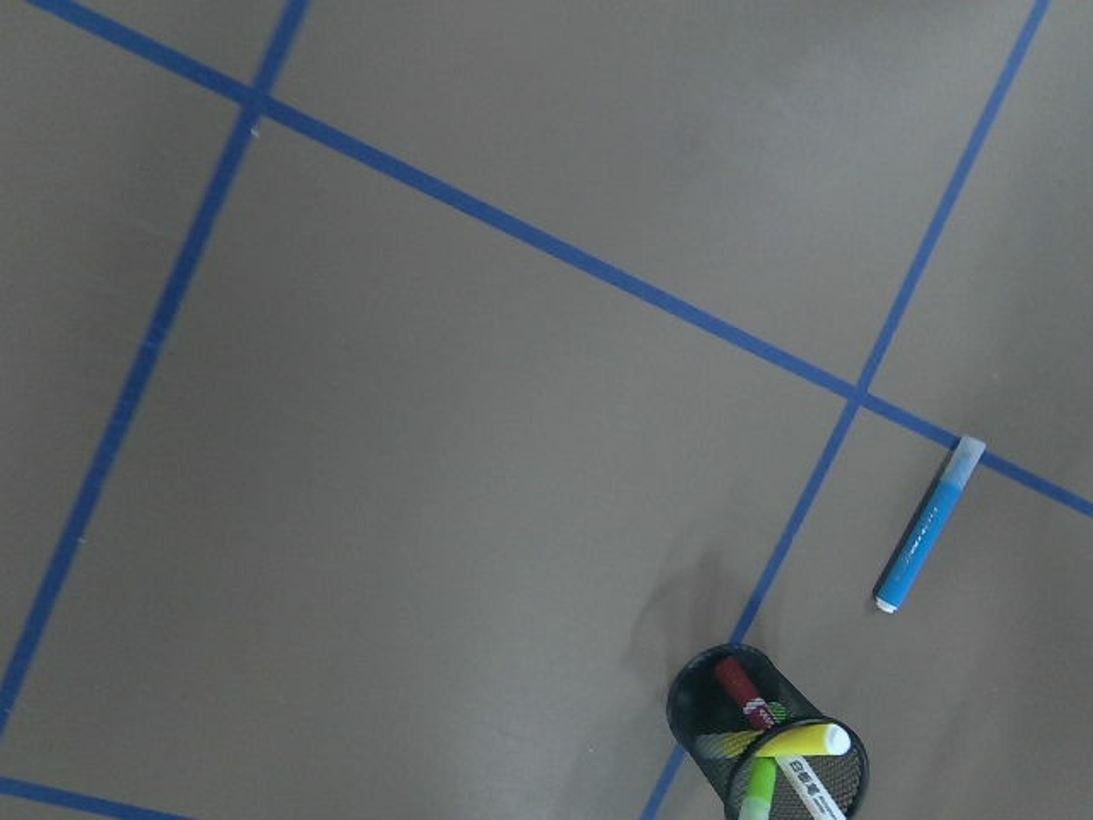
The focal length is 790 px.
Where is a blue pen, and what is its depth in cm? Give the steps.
Location: (900, 576)
Opposite edges: (883, 610), (974, 440)
Apparent size = √((974 − 883)² + (610 − 440)²) = 193 px
Real size ≈ 13.2 cm
Depth = focal length × real size / apparent size = 790 × 13.2 / 193 = 54.0 cm
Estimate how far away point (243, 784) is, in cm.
47.1
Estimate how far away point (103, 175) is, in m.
0.39
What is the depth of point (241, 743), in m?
0.47
